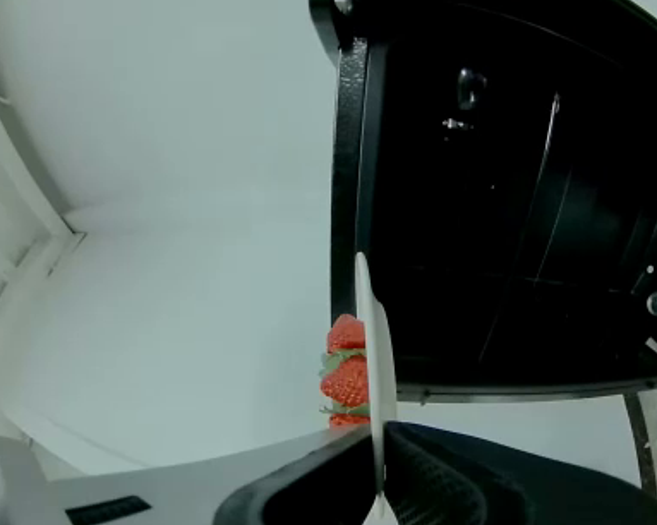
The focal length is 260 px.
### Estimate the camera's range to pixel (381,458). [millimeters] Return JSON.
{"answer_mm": 87}

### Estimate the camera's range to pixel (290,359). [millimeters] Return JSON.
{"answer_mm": 729}

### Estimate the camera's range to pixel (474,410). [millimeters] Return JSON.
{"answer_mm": 557}

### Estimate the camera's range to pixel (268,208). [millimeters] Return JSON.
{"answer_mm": 1014}

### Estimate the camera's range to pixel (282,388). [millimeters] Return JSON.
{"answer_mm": 677}

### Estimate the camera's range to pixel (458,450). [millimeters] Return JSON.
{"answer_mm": 59}

